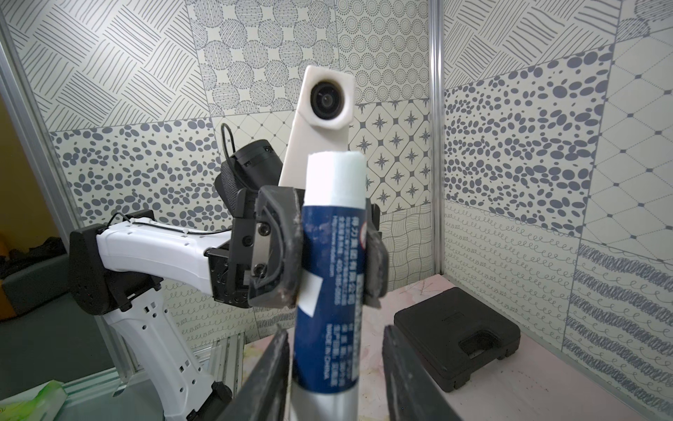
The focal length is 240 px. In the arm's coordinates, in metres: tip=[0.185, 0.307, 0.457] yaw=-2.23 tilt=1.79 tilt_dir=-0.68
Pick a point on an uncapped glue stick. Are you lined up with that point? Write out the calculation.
Uncapped glue stick: at (335, 181)
Spot straight below the gripper: (334, 340)
Offset right in the picture ≈ 0.007 m
Offset up in the picture ≈ 0.001 m
Picture right, in the arm's axes = (cos(yaw), sin(yaw)) = (cos(-2.23), sin(-2.23)) = (-0.612, -0.790)
Picture up, in the arm's axes = (-sin(yaw), cos(yaw)) = (0.790, -0.612)
Move = offset right * picture right + offset up * picture up = 0.007 * (-0.612, -0.790) + 0.001 * (0.790, -0.612) = (-0.003, -0.006) m
Goal = tip + move = (0.185, 0.307) + (-0.003, -0.006) = (0.182, 0.301) m
Distance to move = sqrt((-0.003)^2 + (-0.006)^2) = 0.007 m
Lined up (within 0.02 m)? 0.007 < 0.02, so yes
